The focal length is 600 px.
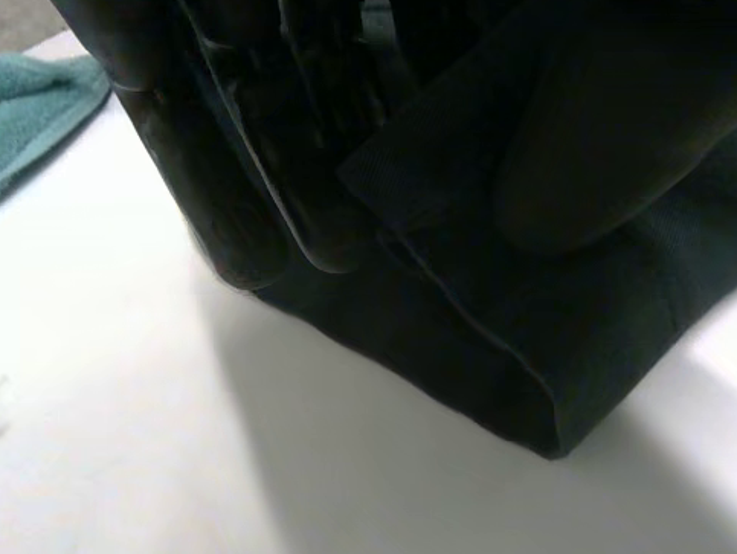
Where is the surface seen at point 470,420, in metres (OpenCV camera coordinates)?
(0.023, 0.032, 0.131)

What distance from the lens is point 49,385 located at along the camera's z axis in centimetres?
19.2

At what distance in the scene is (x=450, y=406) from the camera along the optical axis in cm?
13.4

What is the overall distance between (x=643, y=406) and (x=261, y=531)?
8.4 cm

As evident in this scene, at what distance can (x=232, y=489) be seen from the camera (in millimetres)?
139

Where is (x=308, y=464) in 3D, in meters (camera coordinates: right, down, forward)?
(-0.013, 0.042, 0.137)

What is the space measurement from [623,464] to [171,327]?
5.41 inches

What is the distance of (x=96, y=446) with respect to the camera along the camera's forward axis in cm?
16.5

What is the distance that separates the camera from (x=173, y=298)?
0.202m

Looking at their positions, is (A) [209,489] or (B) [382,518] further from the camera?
(A) [209,489]

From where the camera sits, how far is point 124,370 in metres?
0.184

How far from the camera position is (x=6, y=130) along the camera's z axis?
0.321 m

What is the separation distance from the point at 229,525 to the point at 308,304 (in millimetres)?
62

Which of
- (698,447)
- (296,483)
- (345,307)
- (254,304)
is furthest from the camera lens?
(254,304)

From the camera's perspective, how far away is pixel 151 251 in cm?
22.9

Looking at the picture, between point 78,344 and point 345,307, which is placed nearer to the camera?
point 345,307

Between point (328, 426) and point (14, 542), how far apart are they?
3.25 inches

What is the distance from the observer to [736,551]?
95 mm

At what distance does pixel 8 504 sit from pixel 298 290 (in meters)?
0.093

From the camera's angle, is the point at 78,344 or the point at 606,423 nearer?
the point at 606,423

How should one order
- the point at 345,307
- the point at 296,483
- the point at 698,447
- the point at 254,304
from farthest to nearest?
the point at 254,304 → the point at 345,307 → the point at 296,483 → the point at 698,447

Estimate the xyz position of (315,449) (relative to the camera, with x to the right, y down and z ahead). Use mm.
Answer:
(-12, 40, 139)

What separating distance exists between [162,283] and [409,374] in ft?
0.353
